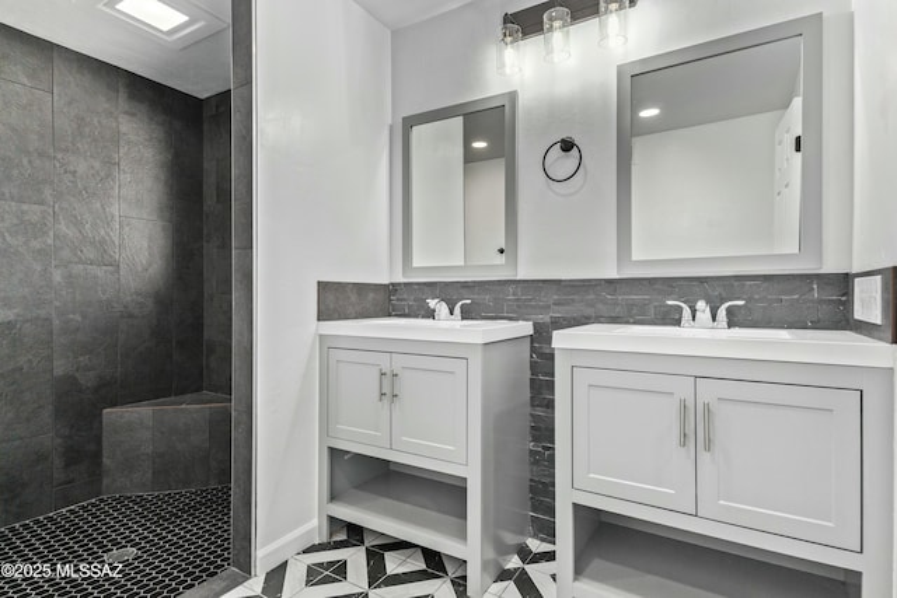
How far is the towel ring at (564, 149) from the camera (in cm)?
210.2
